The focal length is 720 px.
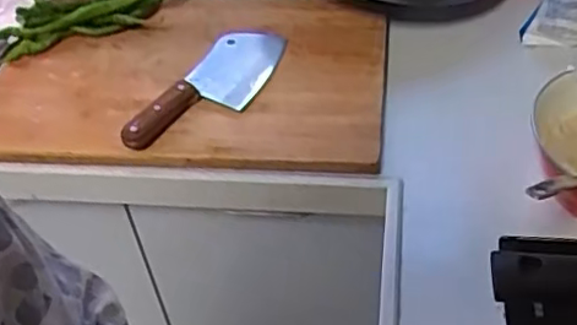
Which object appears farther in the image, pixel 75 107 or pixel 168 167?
pixel 75 107

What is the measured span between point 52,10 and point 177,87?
0.722 ft

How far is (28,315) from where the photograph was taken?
286mm

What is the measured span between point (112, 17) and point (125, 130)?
21.1 centimetres

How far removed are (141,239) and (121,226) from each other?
35 mm

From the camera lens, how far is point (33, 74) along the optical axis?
0.83 metres

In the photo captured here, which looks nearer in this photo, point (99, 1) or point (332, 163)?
point (332, 163)

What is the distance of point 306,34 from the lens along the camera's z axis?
84.6 centimetres

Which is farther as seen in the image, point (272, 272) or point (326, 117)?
point (272, 272)

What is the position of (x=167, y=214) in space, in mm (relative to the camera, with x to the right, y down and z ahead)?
(-140, 59, 843)

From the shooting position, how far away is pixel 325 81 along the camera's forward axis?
0.80 metres

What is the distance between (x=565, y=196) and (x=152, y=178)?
0.40 m

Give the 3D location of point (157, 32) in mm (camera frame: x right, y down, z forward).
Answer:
(-159, -158, 875)

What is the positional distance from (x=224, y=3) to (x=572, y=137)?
1.461ft

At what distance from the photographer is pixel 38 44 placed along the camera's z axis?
33.88 inches

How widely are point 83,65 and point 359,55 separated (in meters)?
0.32

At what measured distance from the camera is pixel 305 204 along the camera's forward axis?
720mm

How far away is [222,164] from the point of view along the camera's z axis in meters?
0.72

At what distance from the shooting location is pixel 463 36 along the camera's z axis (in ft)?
2.95

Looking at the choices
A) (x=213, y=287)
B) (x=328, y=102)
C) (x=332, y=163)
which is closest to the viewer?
(x=332, y=163)

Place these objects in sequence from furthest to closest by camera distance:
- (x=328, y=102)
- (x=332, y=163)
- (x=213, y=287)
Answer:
(x=213, y=287) → (x=328, y=102) → (x=332, y=163)

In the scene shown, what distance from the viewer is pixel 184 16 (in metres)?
0.87

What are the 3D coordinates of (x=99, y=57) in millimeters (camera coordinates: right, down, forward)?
(-220, -124, 848)
